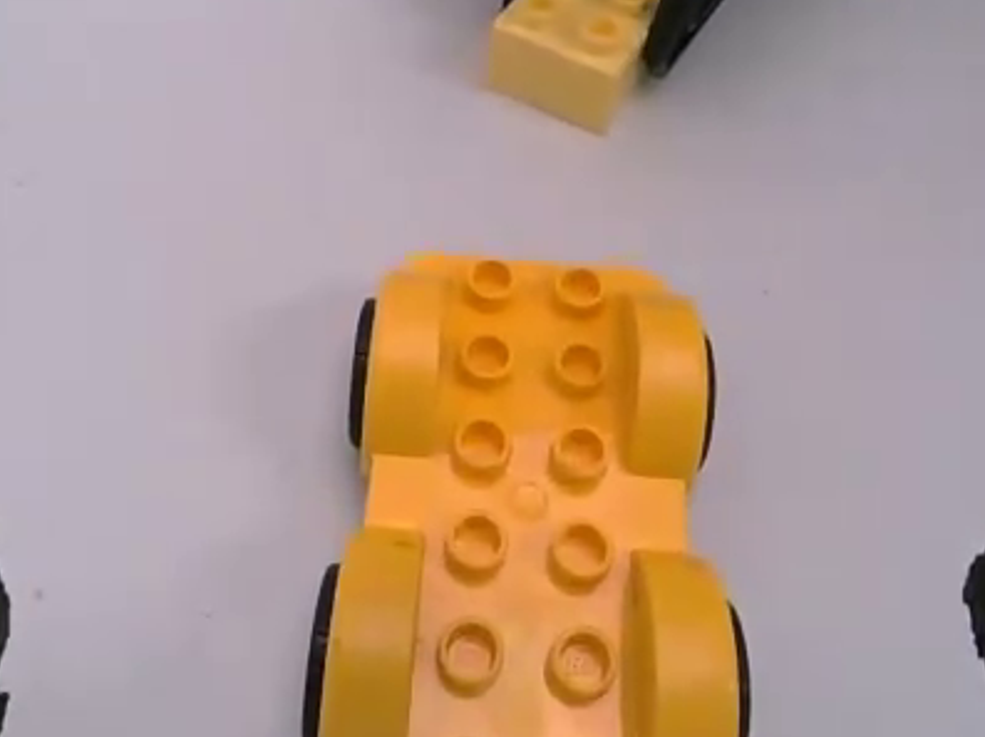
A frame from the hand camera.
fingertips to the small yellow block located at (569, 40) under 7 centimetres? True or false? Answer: false
